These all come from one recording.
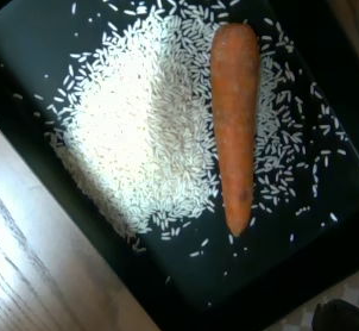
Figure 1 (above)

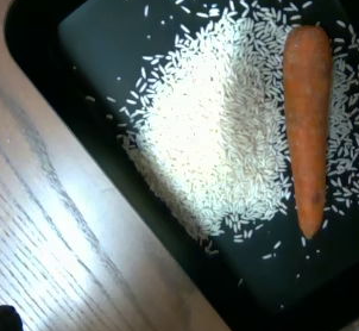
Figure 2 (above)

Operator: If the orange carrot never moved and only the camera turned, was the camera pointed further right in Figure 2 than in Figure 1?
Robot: No.
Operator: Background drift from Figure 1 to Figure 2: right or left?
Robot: Right.
